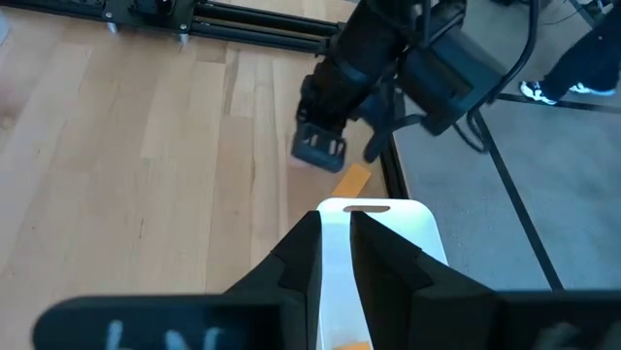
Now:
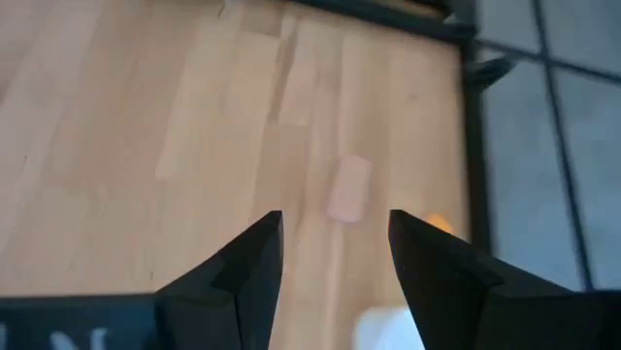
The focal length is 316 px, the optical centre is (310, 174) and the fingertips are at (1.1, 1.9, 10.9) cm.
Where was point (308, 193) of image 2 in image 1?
[257, 159]
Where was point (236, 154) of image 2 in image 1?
[200, 137]
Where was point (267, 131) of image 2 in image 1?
[222, 122]
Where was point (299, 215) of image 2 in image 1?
[252, 174]
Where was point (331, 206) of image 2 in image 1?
[276, 165]
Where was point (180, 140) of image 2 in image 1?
[157, 132]
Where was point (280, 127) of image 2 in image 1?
[232, 119]
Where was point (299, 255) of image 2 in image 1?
[255, 199]
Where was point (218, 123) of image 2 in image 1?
[185, 119]
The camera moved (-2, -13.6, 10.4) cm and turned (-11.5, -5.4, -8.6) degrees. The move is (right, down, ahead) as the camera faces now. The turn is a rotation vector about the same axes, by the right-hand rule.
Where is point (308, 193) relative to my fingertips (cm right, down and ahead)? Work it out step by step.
In image 1: (257, 159)
Lens distortion: small
Without the rotation = (257, 159) rotated by (11.5, 5.4, 8.6) degrees = (294, 89)
Shift in y = 89 − 193 = -104 px
Pixels from centre = 89 − 174 = -85 px
Depth = (focal length × move down − pixels from centre × move ahead) / shift = (316 × (-13.6) − (-85) × 10.4) / (-104) = (-4297.6 − (-884)) / (-104) = -3413.6 / (-104) = 32.8 cm
Right of the camera = (x − centre x) × depth / focal length = (308 − 310) × 32.8 / 316 = -0.2 cm
Down from the camera = (y − centre y) × depth / focal length = (193 − 174) × 32.8 / 316 = 2.0 cm
From the fingertips = (right, down, depth) − fingertips = (-0.2, 2.0, 32.8) − (1.1, 1.9, 10.9) = (-1.3, 0.1, 21.9) cm
If I closed now, would that point be between the fingertips? no
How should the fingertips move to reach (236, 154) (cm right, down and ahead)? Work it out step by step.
In image 1: (200, 137)
Lens distortion: small
Without the rotation = (200, 137) rotated by (11.5, 5.4, 8.6) degrees = (240, 58)
Shift in y = 58 − 154 = -96 px
Pixels from centre = 58 − 174 = -116 px
Depth = (focal length × move down − pixels from centre × move ahead) / shift = (316 × (-13.6) − (-116) × 10.4) / (-96) = (-4297.6 − (-1206.4)) / (-96) = -3091.2 / (-96) = 32.2 cm
Right of the camera = (x − centre x) × depth / focal length = (236 − 310) × 32.2 / 316 = -7.5 cm
Down from the camera = (y − centre y) × depth / focal length = (154 − 174) × 32.2 / 316 = -2.0 cm
From the fingertips = (right, down, depth) − fingertips = (-7.5, -2.0, 32.2) − (1.1, 1.9, 10.9) = (-8.6, -3.9, 21.3) cm
If I closed now, would that point be between the fingertips? no
